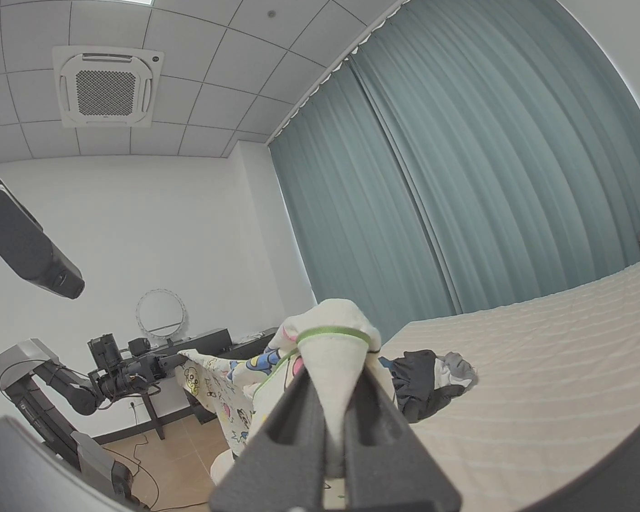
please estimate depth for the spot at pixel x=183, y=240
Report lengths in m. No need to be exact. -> around 2.45 m
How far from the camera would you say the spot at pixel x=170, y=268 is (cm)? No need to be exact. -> around 228 cm
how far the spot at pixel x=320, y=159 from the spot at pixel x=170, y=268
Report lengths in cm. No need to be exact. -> around 200 cm
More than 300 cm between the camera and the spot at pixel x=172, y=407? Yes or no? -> no
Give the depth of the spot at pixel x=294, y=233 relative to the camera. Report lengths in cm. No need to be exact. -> around 294 cm
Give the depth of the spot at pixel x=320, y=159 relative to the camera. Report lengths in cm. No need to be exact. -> around 240 cm
